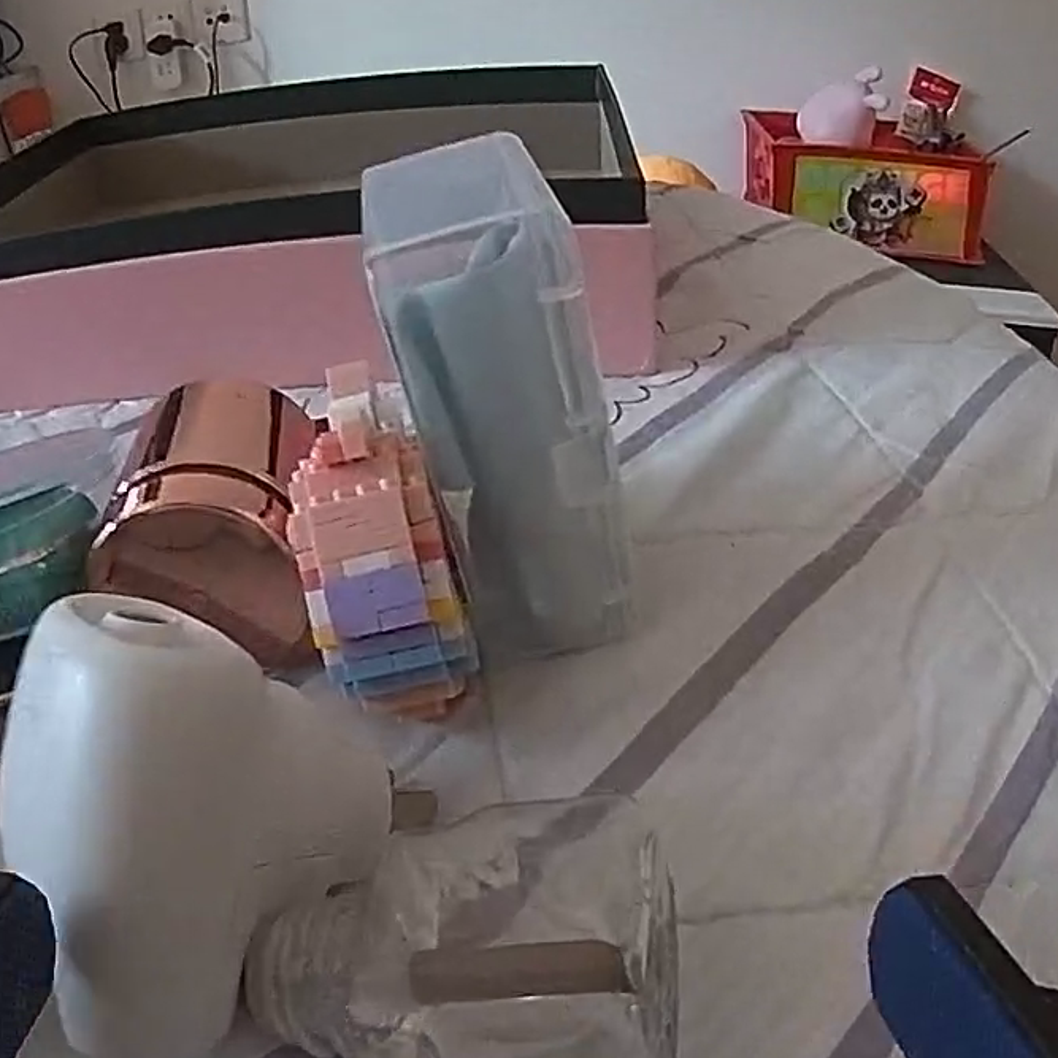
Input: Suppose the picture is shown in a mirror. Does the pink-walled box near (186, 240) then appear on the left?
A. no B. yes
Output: A
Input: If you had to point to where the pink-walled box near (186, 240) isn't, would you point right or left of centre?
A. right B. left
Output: A
